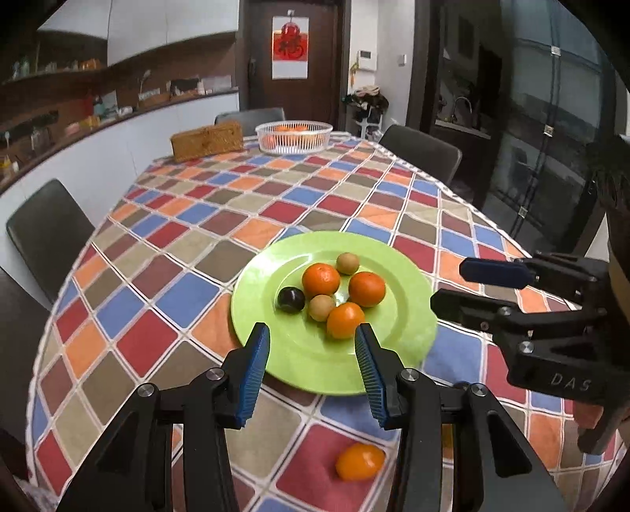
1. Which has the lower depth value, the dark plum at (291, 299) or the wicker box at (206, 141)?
dark plum
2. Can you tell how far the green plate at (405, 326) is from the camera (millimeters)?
225
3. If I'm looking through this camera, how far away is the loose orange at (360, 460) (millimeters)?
124
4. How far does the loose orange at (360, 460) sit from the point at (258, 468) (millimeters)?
78
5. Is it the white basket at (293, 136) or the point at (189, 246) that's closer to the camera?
point at (189, 246)
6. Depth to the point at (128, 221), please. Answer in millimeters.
402
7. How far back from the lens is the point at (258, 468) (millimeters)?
134
